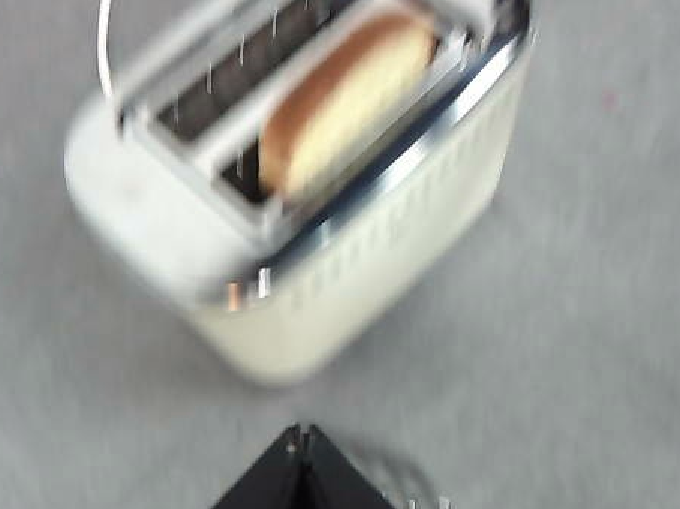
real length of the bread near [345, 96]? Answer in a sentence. It comes to about 12.3 cm.
